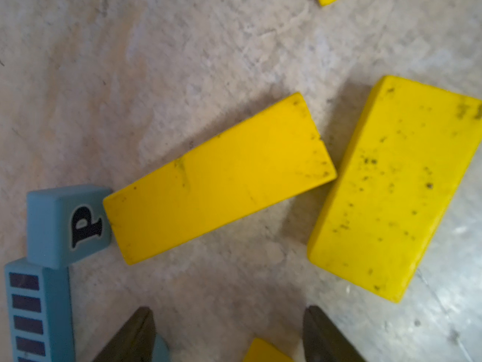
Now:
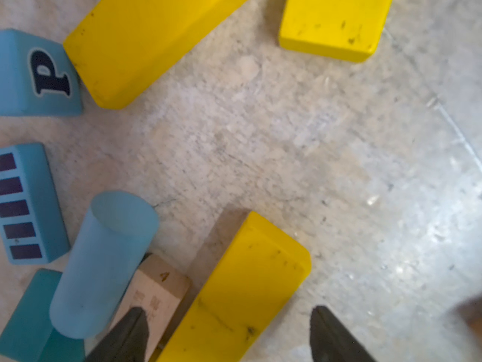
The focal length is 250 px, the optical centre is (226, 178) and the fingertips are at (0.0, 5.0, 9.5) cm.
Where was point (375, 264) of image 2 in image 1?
out of view
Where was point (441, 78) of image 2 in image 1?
[465, 321]
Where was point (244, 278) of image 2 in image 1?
out of view
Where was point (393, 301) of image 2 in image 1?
out of view
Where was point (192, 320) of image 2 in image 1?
out of view
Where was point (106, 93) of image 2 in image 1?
[135, 256]
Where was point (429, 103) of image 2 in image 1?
[450, 339]
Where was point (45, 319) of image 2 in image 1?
out of view
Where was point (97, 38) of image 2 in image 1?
[135, 209]
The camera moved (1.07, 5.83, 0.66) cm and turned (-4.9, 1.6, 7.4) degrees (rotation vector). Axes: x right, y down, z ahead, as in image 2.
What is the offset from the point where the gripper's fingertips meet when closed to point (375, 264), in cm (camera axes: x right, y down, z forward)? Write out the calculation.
In image 1: out of view, so can't triangulate
Depth: about 10.0 cm
Right of the camera: about 5.9 cm
Down from the camera: about 3.2 cm
Offset = (right, down, depth) - fingertips = (5.9, 3.2, 10.0) - (0.0, 5.0, 9.5) = (5.9, -1.8, 0.5) cm
Between the fingers? no
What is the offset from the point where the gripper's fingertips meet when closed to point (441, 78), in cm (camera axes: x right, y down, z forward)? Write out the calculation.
In image 1: (465, 321)
Lens distortion: small
Corrected for the turn = (465, 321) rotated by (4.9, -1.6, -7.4) degrees = (457, 262)
Disparity in y = 262 - 78 = 184 px
Pixels from centre = 262 - 178 = 84 px
Depth = (focal length * move down - pixels from centre * move ahead) / disparity = (250 * 5.83 - 84 * 0.66) / 184 = (1457.5 - 55.44) / 184 = 1402.06 / 184 = 7.6 cm
Right of the camera: about 6.6 cm
Down from the camera: about -2.9 cm
Offset = (right, down, depth) - fingertips = (6.6, -2.9, 7.6) - (0.0, 5.0, 9.5) = (6.6, -7.9, -1.9) cm
Between the fingers? no
